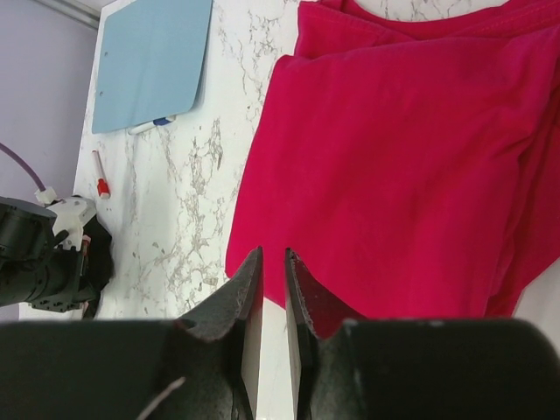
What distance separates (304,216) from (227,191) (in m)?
0.145

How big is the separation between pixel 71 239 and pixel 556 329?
52.0cm

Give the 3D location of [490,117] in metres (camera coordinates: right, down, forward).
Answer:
(0.119, -0.052, 0.189)

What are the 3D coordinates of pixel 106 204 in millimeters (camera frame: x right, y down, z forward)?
(-293, -11, 580)

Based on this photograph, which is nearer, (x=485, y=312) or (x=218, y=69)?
(x=485, y=312)

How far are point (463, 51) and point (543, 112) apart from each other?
5.7cm

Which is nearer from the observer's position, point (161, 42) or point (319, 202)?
point (319, 202)

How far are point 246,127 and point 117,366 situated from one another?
1.153 feet

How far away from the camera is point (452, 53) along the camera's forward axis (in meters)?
0.205

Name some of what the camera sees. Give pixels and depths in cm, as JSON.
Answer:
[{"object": "crimson red t-shirt", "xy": [394, 175], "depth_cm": 22.3}, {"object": "light-blue board", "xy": [153, 61], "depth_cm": 49.7}, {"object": "red-capped marker", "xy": [101, 173], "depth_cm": 59.6}]

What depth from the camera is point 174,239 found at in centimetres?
43.8

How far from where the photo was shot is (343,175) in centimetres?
24.1

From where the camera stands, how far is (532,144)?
0.185 m

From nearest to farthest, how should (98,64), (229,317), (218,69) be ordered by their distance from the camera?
1. (229,317)
2. (218,69)
3. (98,64)

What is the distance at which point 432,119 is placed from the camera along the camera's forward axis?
0.680ft

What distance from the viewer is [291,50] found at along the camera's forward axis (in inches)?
13.09

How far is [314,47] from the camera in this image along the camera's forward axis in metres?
0.288

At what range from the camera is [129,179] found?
530 mm
